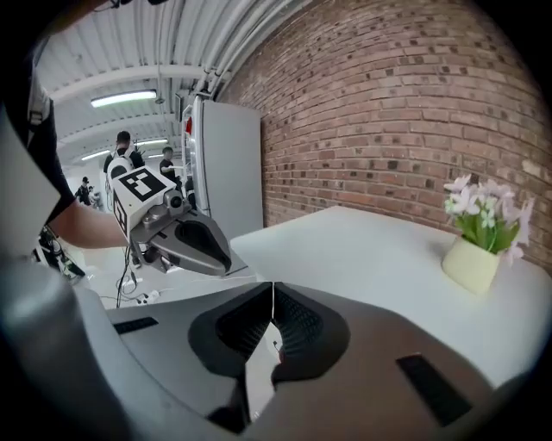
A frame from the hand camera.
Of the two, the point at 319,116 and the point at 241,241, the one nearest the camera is the point at 241,241.
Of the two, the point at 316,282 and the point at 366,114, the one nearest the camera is the point at 316,282.
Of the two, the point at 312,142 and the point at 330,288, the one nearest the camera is the point at 330,288.
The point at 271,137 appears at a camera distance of 1.06 m.
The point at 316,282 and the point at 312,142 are 0.84 m apart.
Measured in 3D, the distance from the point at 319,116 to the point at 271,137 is 0.51 m.
